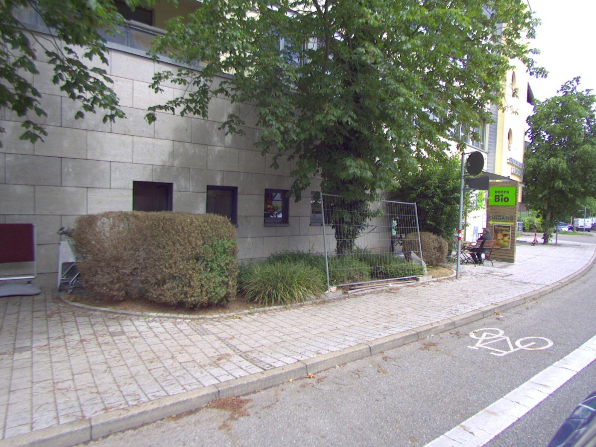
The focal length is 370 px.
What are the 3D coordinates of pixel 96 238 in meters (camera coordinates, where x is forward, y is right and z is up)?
(5.34, -2.91, -0.21)

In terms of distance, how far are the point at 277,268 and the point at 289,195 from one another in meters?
3.34

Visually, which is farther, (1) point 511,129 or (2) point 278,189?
(1) point 511,129

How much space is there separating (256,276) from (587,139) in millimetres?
26134

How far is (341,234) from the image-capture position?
28.3 feet

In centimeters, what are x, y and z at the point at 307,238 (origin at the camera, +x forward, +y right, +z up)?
(1025, 25, -39)

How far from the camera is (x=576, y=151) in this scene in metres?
23.3

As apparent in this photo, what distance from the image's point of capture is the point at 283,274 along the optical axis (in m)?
6.86

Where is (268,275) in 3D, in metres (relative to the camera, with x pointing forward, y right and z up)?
(6.58, -0.53, -0.88)

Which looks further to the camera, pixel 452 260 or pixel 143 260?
pixel 452 260

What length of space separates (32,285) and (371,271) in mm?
6364

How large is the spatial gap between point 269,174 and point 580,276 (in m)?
9.58

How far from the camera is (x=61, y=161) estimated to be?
6.60m

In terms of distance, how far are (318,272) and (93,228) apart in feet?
12.8

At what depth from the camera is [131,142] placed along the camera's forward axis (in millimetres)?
7236

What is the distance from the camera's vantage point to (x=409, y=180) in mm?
11626

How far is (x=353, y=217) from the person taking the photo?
330 inches

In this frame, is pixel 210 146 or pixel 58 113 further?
pixel 210 146

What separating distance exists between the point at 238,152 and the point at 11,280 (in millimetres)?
4950

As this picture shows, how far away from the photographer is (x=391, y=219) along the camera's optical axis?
41.9 feet

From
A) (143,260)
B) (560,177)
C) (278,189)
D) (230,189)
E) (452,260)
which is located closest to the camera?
(143,260)

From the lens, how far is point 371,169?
704 centimetres

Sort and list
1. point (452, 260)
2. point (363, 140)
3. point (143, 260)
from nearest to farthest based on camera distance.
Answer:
point (143, 260), point (363, 140), point (452, 260)
